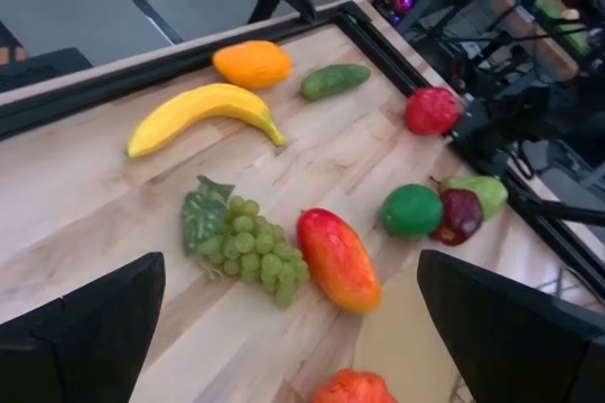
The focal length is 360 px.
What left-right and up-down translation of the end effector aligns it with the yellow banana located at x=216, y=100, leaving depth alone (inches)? Left 2.3 inches, up 1.1 inches.
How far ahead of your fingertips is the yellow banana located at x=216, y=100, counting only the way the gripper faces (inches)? Approx. 12.9 inches.
